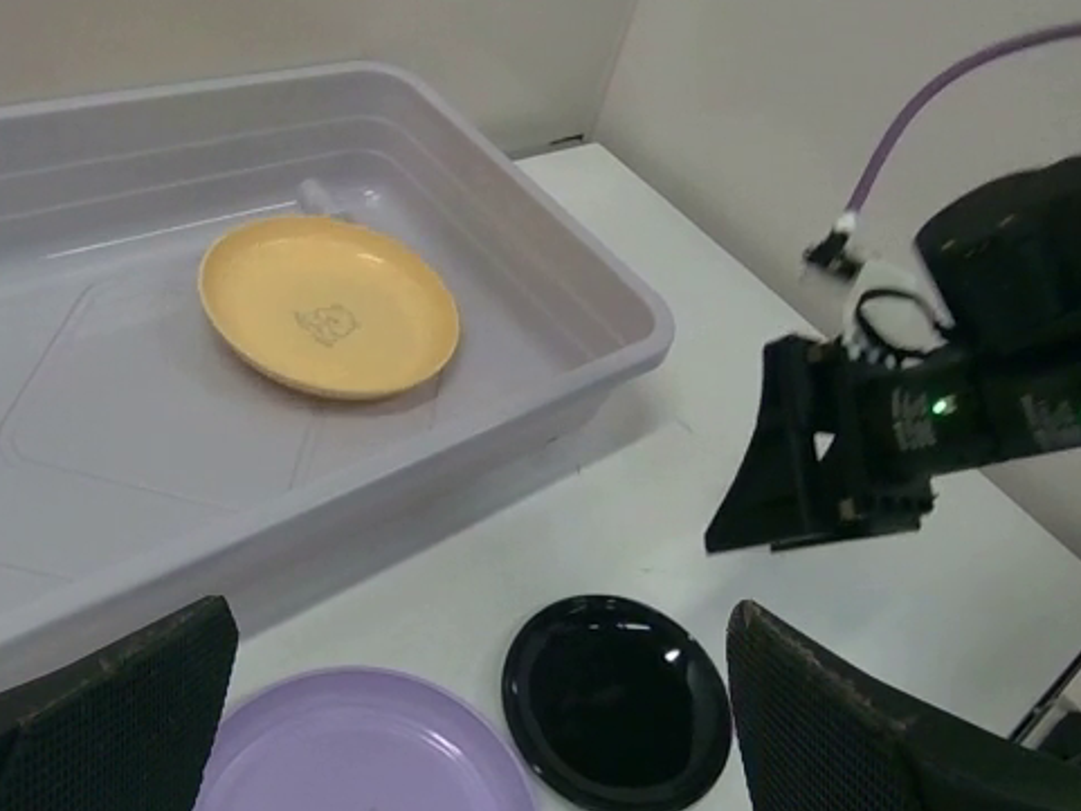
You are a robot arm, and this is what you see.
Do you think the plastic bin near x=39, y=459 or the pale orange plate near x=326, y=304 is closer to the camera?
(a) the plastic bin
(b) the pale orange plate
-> a
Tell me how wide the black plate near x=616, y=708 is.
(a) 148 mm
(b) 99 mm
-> a
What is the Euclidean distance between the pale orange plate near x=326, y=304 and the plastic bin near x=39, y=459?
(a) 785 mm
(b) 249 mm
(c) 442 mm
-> b
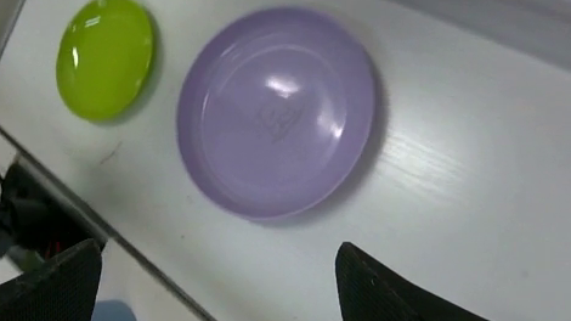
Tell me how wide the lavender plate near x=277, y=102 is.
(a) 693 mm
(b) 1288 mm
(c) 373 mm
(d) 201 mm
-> d
